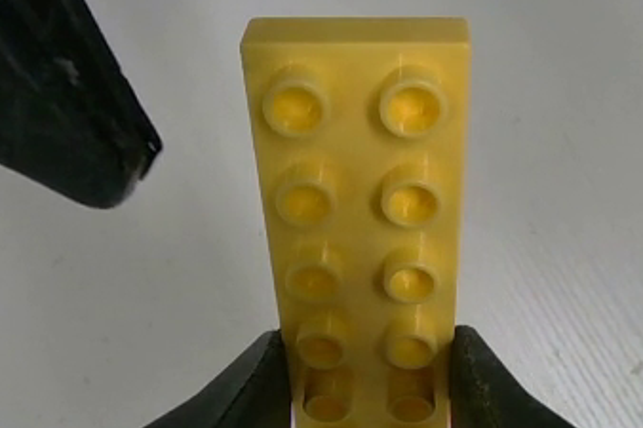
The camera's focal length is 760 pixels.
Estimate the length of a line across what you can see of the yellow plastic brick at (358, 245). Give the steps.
True size ~ 2.9 cm
Endpoints: (269, 245), (459, 245)
Size in pixels = 459 - 269 = 190 px
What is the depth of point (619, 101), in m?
0.36
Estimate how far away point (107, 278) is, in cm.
34.6
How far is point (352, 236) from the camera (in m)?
0.12
